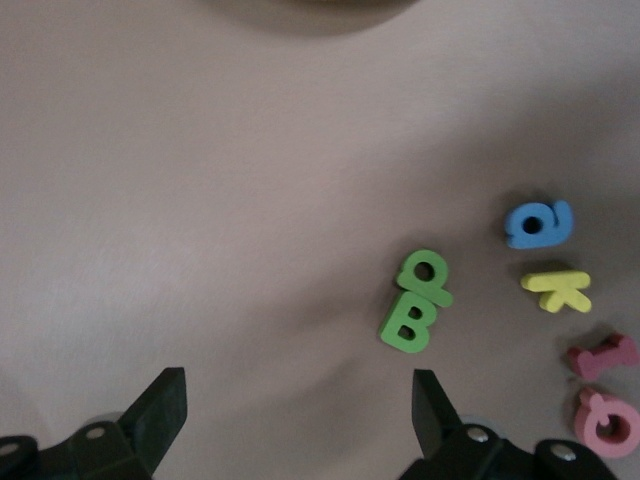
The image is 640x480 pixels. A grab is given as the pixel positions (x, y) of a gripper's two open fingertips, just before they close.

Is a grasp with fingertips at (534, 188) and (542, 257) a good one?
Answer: Yes

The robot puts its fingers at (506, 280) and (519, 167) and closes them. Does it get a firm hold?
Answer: Yes

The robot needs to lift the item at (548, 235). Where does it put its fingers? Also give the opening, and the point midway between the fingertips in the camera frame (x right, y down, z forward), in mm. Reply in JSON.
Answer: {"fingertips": [[469, 231], [601, 218]], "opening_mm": 72, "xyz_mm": [116, -11, 210]}

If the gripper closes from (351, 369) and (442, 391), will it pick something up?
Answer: No

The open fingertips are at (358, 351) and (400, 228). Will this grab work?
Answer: No

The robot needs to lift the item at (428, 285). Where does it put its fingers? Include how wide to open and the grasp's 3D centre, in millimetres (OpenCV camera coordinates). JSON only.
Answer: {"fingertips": [[360, 283], [472, 321]], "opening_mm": 66, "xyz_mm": [52, 32, 214]}

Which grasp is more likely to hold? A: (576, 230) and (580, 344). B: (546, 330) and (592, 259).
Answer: B

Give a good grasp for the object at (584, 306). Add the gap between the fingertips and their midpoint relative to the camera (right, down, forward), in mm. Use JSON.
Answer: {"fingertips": [[501, 312], [608, 260]], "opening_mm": 65, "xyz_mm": [128, 24, 213]}

